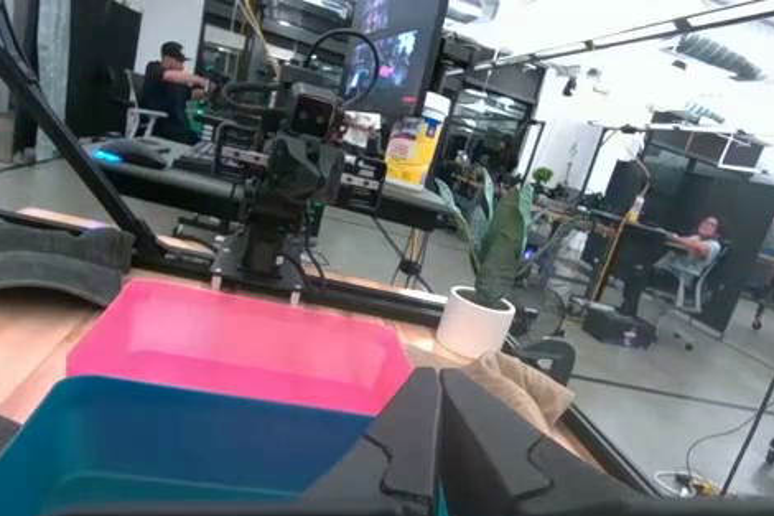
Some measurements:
How far should the end effector advance along its axis to be level with the blue bin at x=122, y=442?
Answer: approx. 0.189 meters
What move in the plane normal to the approach direction makes the tool tip face the blue bin at x=122, y=442 head-on?
Answer: left by 0.182 meters, down by 0.148 meters
